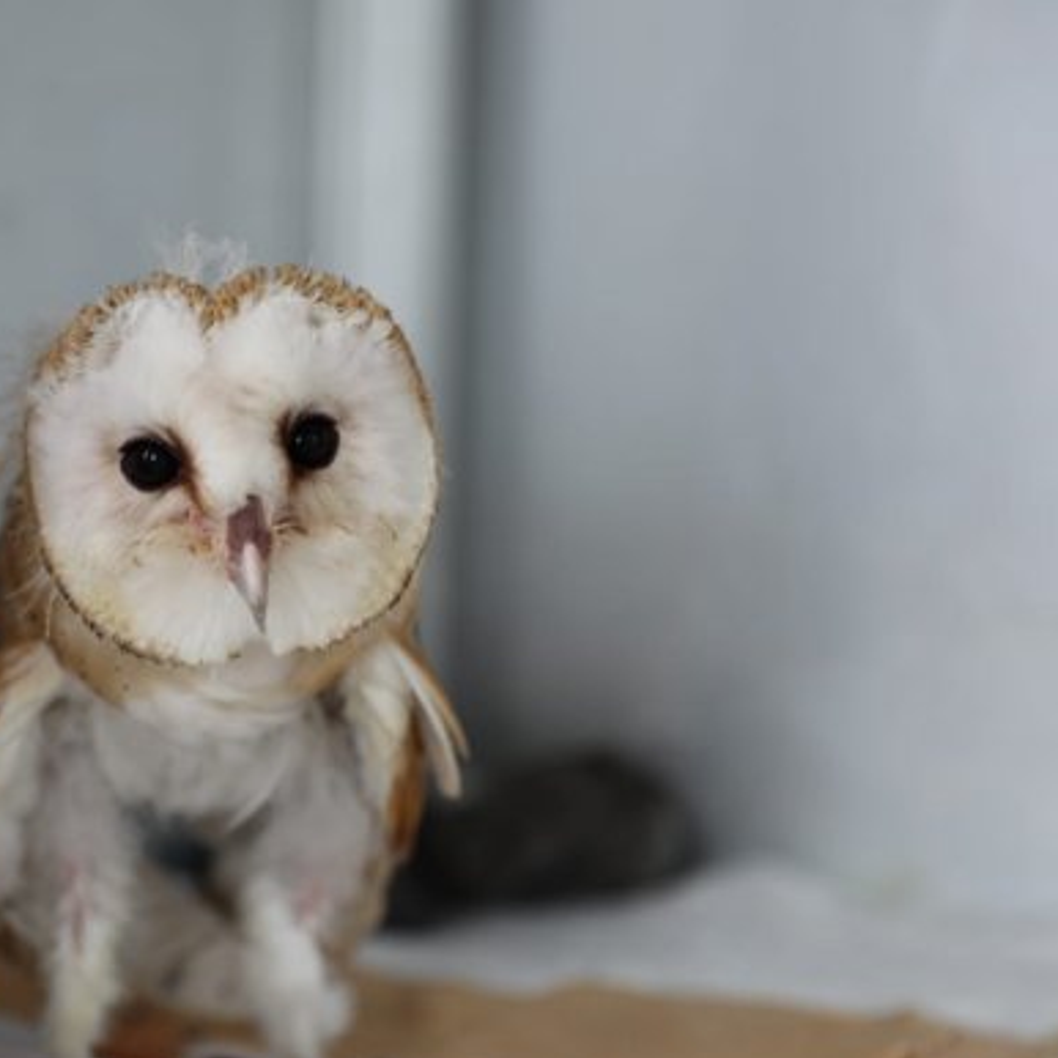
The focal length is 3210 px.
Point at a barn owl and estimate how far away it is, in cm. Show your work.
Position in the image: (187, 667)
Endpoints: (89, 1056), (269, 272)
Size in the image = √((269 - 89)² + (1056 - 272)²) = 804 px
Actual size ≈ 18.5 cm
Depth = focal length · actual size / size in the image = 3210 · 18.5 / 804 = 73.9 cm
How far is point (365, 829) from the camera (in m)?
0.773
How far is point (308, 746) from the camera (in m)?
0.765
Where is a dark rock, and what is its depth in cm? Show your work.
Position in the image: (546, 840)
Endpoints: (393, 883), (686, 804)
Size in the image = √((686 - 393)² + (883 - 804)²) = 303 px
Actual size ≈ 9.5 cm
Depth = focal length · actual size / size in the image = 3210 · 9.5 / 303 = 100.6 cm
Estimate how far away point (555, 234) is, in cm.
108.8
